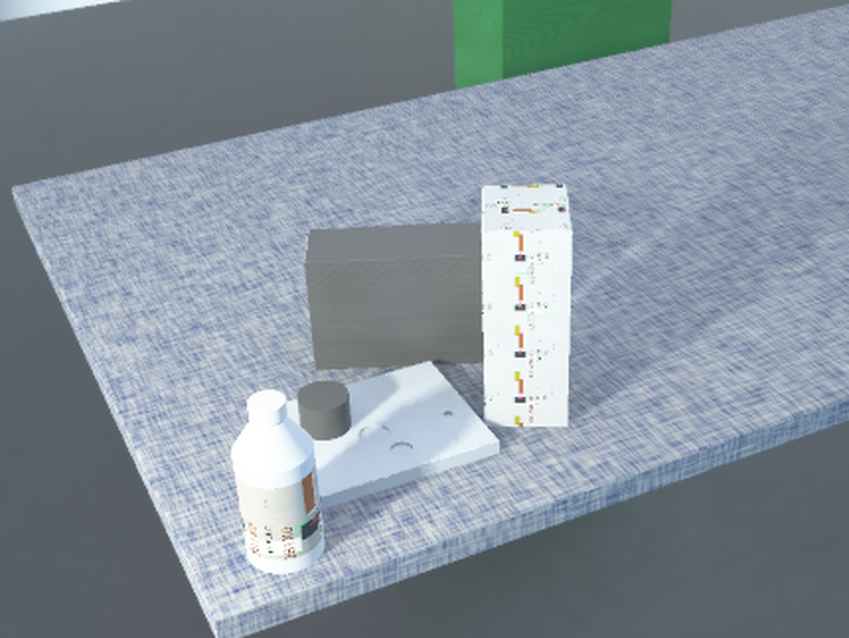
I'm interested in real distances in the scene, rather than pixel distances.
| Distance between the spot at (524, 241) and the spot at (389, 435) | 22.6 cm |
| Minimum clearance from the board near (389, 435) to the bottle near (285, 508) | 2.1 cm |
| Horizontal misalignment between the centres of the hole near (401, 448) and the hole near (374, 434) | 3.5 cm |
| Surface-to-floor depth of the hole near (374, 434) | 0.3 cm |
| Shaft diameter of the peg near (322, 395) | 4.8 cm |
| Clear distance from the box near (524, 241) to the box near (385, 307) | 1.9 cm |
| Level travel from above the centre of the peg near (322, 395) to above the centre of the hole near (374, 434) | 4.9 cm |
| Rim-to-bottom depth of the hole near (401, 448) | 0.4 cm |
